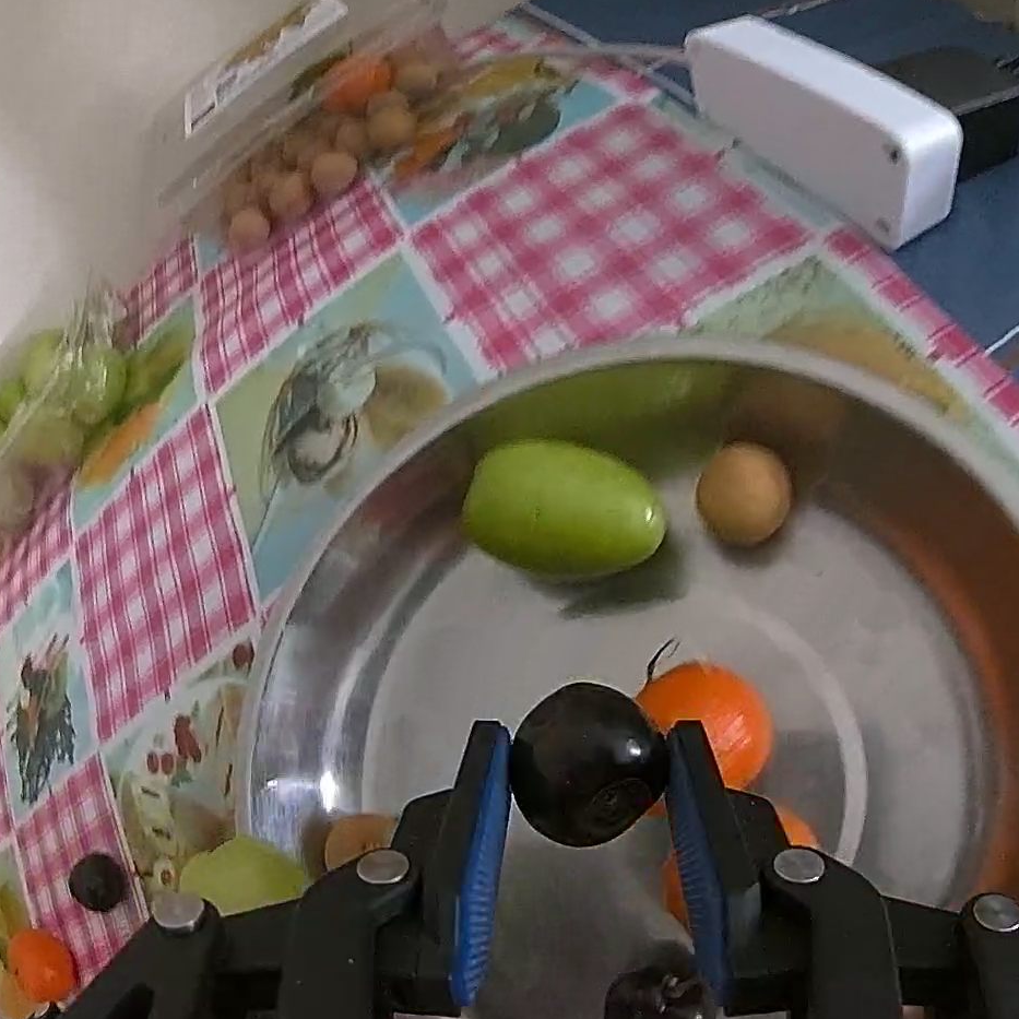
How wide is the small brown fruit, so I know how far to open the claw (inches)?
1.0 inches
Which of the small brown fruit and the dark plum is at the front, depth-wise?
The dark plum
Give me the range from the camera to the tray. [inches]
5.3 inches
